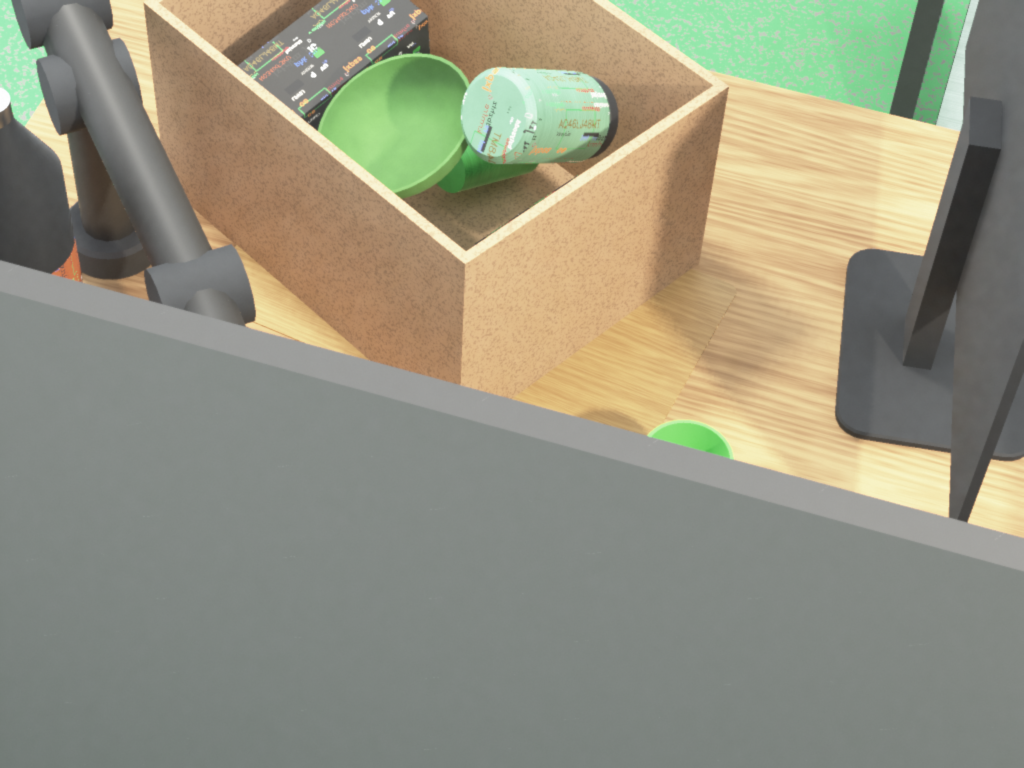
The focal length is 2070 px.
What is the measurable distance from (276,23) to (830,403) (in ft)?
1.990

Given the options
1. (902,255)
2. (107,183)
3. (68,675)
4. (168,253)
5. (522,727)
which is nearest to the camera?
(522,727)

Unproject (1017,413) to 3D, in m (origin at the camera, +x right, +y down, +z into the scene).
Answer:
(0.436, 0.025, 1.783)

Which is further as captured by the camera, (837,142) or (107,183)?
(837,142)

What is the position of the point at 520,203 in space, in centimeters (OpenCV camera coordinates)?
(0.8, -16.8, 192.4)

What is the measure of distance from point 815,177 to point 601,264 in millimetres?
320

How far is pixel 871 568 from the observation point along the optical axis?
1046 mm

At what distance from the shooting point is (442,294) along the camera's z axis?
5.363 feet

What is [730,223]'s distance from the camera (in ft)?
6.311

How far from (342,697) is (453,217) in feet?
2.275

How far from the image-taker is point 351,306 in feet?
5.803

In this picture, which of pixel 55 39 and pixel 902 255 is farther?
pixel 902 255

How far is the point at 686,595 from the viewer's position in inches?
43.83

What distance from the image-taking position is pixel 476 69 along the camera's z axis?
6.480 feet

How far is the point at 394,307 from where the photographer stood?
1709 mm

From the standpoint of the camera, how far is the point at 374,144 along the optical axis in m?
1.779

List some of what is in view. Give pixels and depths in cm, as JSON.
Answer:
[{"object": "bowl", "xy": [401, 121], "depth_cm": 178.1}]

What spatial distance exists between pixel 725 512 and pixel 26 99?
2.388 meters
